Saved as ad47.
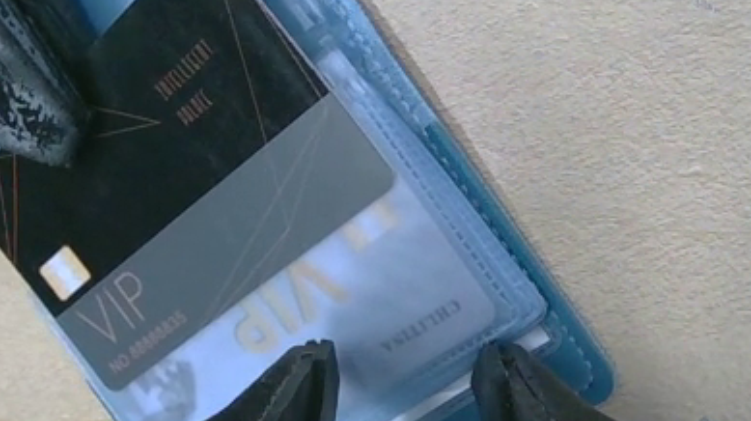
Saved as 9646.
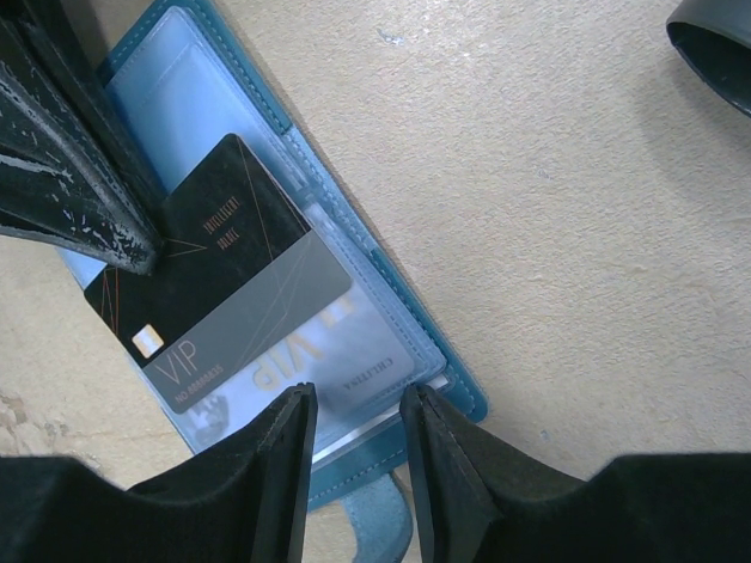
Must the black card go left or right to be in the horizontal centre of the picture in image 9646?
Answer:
right
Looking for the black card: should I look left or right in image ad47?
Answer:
left
